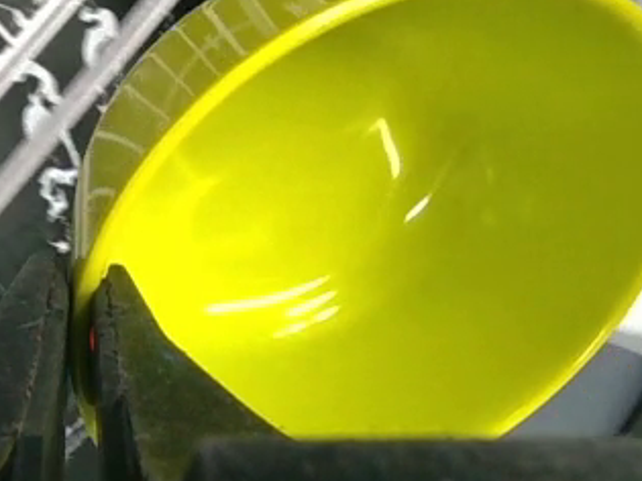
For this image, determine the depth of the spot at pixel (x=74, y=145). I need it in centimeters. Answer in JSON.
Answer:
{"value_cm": 38}
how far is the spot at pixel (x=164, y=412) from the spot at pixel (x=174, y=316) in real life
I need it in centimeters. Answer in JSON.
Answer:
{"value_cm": 10}
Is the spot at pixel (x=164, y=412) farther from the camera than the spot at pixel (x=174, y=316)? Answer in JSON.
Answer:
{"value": false}
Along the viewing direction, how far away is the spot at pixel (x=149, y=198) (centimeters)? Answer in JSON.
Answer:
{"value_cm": 17}
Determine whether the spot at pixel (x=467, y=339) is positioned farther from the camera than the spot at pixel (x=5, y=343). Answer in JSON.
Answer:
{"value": true}
